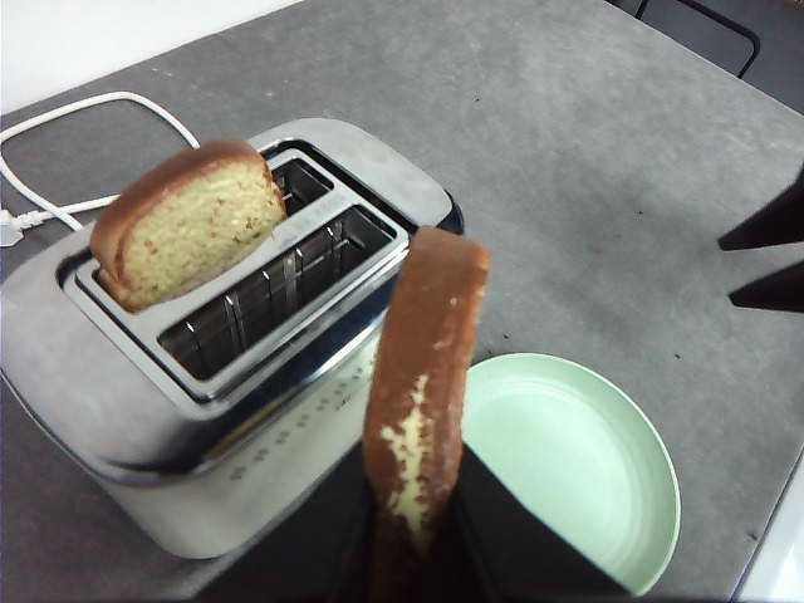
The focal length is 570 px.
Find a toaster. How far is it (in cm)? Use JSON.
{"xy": [207, 405], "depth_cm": 26.2}
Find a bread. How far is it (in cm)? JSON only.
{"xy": [194, 216], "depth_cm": 29.6}
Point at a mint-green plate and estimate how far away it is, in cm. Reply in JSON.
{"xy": [568, 442], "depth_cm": 48.0}
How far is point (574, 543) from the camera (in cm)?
43.1
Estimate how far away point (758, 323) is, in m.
0.59
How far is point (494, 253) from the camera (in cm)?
59.4
